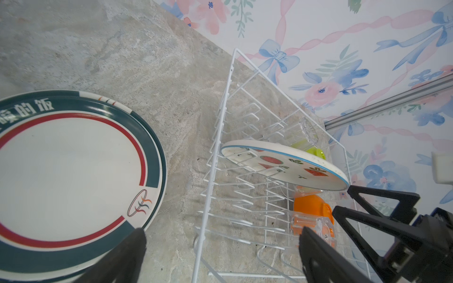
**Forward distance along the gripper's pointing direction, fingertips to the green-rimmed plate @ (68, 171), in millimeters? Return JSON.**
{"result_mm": 95}

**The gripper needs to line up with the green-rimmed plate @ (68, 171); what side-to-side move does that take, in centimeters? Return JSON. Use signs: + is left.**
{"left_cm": 18.1}

